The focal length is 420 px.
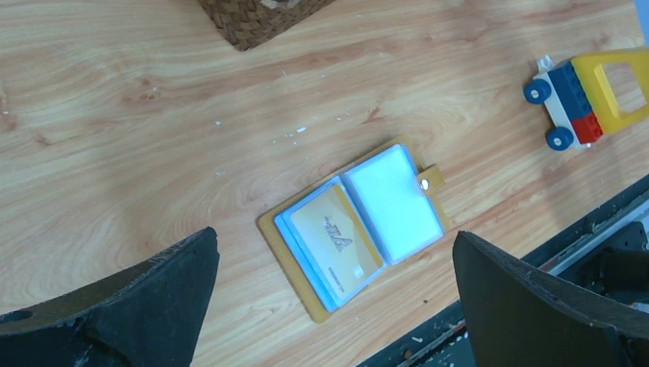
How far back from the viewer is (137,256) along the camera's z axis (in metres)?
0.299

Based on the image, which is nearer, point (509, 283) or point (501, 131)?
point (509, 283)

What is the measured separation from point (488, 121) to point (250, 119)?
0.266 meters

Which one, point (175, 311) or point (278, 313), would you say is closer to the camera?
point (175, 311)

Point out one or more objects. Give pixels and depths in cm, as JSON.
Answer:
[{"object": "gold card", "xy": [336, 237], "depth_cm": 35.2}]

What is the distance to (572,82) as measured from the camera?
44.7 centimetres

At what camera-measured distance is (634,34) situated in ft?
1.938

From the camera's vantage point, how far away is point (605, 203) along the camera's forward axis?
20.94 inches

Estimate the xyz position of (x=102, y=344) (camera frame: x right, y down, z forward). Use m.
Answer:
(-0.041, 0.030, 0.077)

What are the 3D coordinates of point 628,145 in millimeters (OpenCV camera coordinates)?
(425, -53, 562)

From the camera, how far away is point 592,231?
52.7 cm

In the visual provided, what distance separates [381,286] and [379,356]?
65mm

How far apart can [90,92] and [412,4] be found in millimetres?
307

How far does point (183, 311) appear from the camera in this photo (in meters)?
0.117

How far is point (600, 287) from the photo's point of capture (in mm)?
491

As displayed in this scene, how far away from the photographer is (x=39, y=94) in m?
0.283

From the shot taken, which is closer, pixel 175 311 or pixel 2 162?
pixel 175 311

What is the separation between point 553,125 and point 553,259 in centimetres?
16.4
